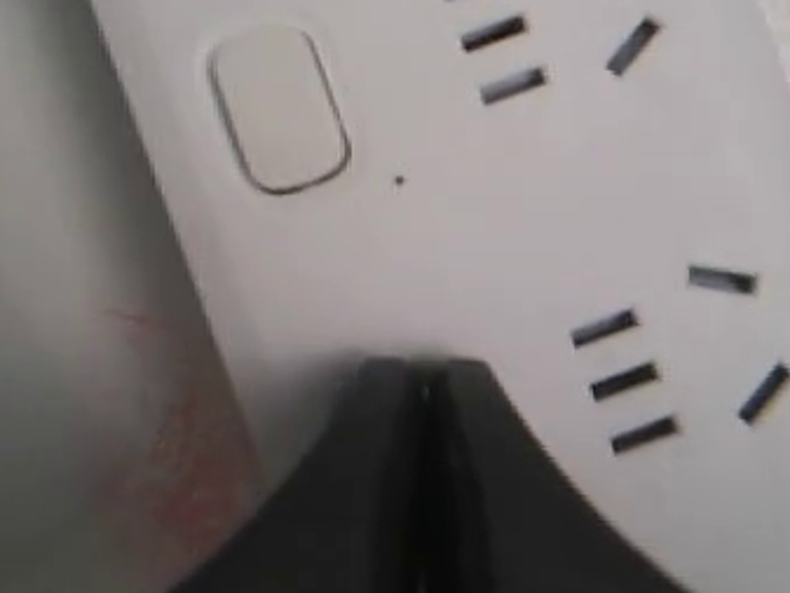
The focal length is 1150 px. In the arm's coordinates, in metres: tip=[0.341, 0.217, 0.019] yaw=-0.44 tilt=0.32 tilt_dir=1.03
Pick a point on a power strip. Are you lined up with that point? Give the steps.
Power strip: at (444, 55)
Spot straight below the gripper: (405, 424)
Error right in the picture ≈ 0.002 m
Error up in the picture ≈ 0.047 m
Picture right, in the arm's axes = (cos(yaw), sin(yaw)) = (cos(-0.44), sin(-0.44)) = (0.905, -0.426)
Picture up, in the arm's axes = (-sin(yaw), cos(yaw)) = (0.426, 0.905)
Move = error right · picture right + error up · picture up = 0.002 · (0.905, -0.426) + 0.047 · (0.426, 0.905) = (0.022, 0.042) m
Goal = tip + move = (0.341, 0.217) + (0.022, 0.042) = (0.363, 0.259) m
Distance to move = √(0.022² + 0.042²) = 0.047 m
Lined up (within 0.02 m)? 0.047 ≥ 0.02, so no
